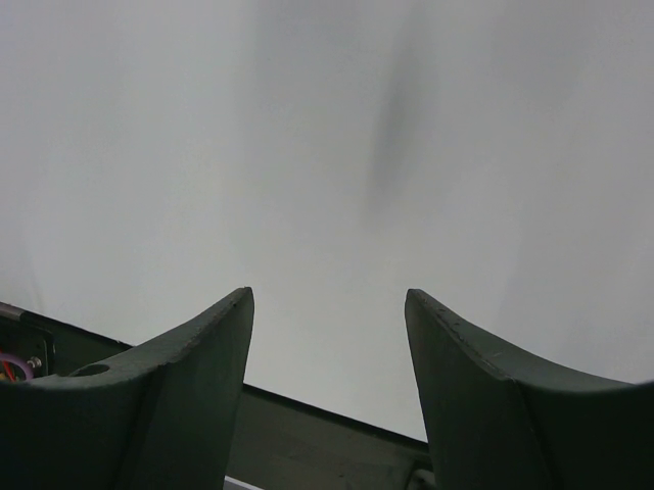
How far apart are the point at 479,20 and the point at 633,382 in real space, point to point (cm)?
Roughly 30.3 cm.
How far into the scene is the point at 206,55, counting from the camera (cm)?
Roughly 31.2 cm.
Find the depth of the point at 633,382. (Unit: cm)
Roughly 31.9 cm.
The point at 52,216 — depth (cm)?
Roughly 39.4 cm.
Measure how far the point at 52,216 and the point at 206,55 are from each other. (Unit: cm)
Roughly 23.1 cm.
